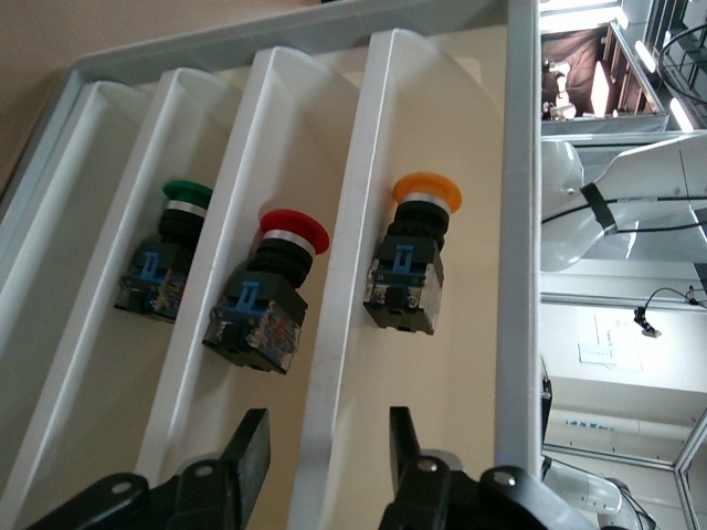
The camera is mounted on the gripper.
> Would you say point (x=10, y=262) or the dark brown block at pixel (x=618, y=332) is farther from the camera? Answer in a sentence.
I can't find the dark brown block in this picture.
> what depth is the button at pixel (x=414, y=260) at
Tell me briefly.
19.3 cm, roughly.
